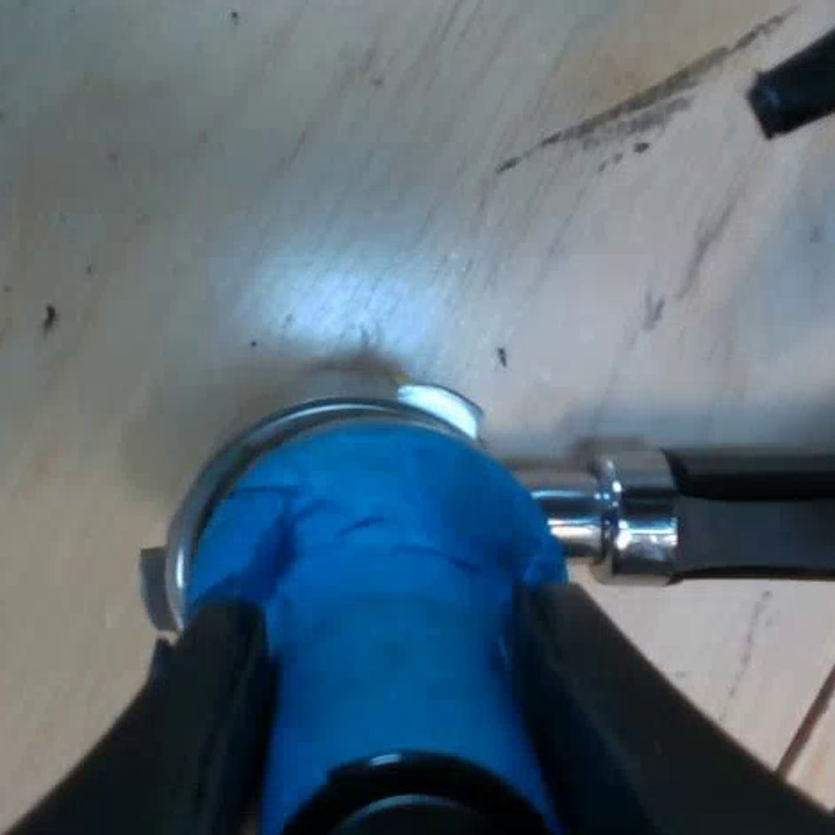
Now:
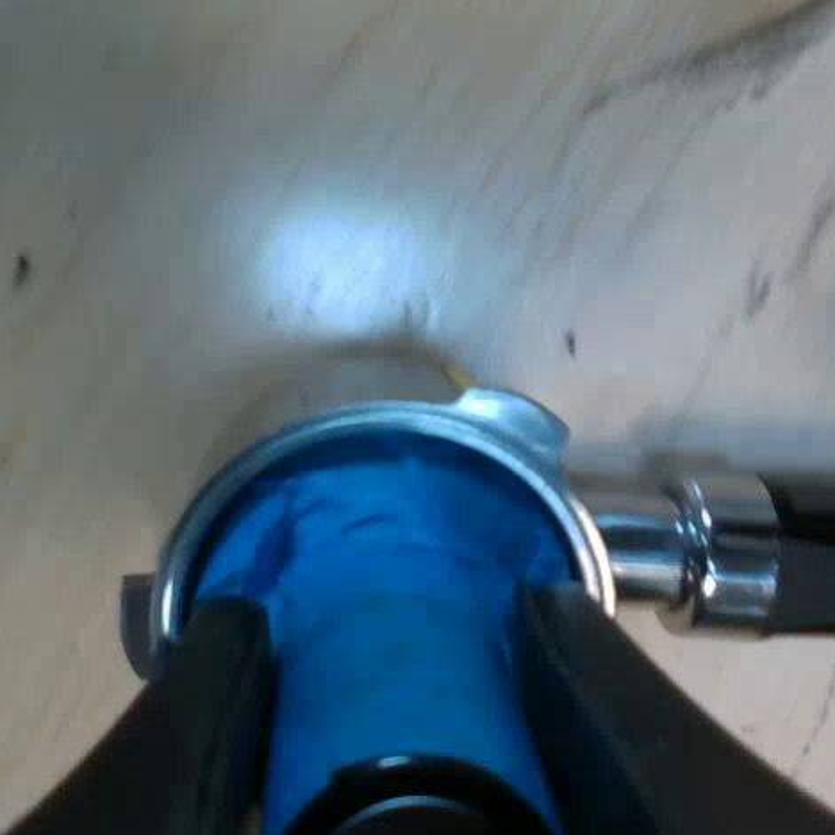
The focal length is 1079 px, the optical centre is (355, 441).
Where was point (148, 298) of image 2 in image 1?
[154, 334]
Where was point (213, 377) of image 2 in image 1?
[208, 396]
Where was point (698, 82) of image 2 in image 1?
[590, 142]
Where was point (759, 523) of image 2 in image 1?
[659, 487]
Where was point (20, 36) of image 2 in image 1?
[45, 132]
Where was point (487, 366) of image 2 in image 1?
[434, 377]
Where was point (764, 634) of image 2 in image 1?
[673, 580]
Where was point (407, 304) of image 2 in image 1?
[364, 330]
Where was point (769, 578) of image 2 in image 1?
[669, 531]
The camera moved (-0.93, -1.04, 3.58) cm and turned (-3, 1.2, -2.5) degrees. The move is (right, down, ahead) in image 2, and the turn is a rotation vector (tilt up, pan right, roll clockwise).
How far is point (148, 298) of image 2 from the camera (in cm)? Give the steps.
In image 1: (154, 334)
Lens distortion: small
Corrected for the turn = (154, 334) rotated by (3, -1.2, 2.5) degrees = (135, 267)
Disparity in y = 267 - 298 = -31 px
Pixels from centre = 267 - 441 = -174 px
Depth = (focal length * move down - pixels from centre * move ahead) / disparity = (1079 * (-1.04) - (-174) * 3.58) / (-31) = (-1122.16 - (-622.92)) / (-31) = -499.24 / (-31) = 16.1 cm
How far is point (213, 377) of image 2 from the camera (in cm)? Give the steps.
In image 1: (208, 396)
Lens distortion: small
Corrected for the turn = (208, 396) rotated by (3, -1.2, 2.5) degrees = (188, 332)
Disparity in y = 332 - 377 = -45 px
Pixels from centre = 332 - 441 = -109 px
Depth = (focal length * move down - pixels from centre * move ahead) / disparity = (1079 * (-1.04) - (-109) * 3.58) / (-45) = (-1122.16 - (-390.22)) / (-45) = -731.94 / (-45) = 16.3 cm
